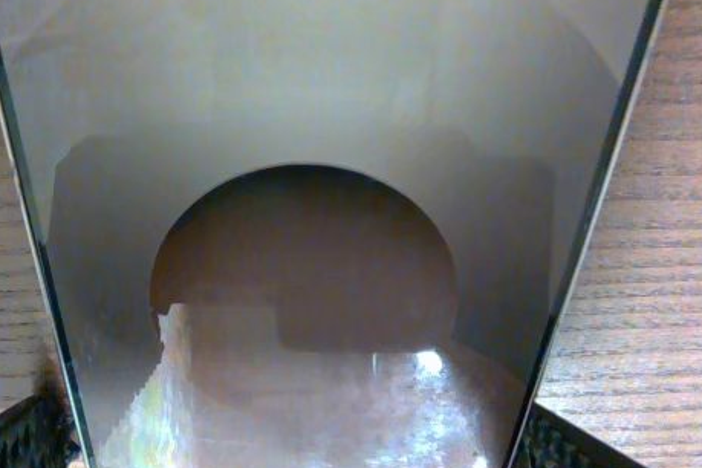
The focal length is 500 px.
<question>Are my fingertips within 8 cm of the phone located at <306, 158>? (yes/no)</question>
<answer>yes</answer>
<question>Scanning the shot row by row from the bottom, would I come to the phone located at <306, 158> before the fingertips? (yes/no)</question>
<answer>no</answer>
